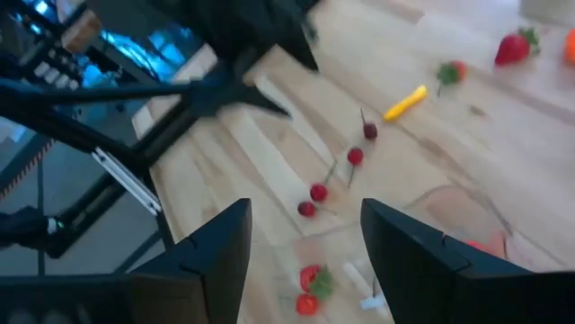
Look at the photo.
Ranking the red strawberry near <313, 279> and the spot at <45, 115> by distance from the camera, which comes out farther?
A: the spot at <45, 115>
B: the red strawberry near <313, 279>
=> A
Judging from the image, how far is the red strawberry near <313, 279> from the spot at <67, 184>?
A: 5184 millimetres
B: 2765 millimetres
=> B
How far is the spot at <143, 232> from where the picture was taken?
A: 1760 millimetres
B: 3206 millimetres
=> A
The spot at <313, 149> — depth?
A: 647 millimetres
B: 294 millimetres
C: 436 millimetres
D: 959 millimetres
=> C
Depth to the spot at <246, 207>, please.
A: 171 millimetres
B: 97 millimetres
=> B
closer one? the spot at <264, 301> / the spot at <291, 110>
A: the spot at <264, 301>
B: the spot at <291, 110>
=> A
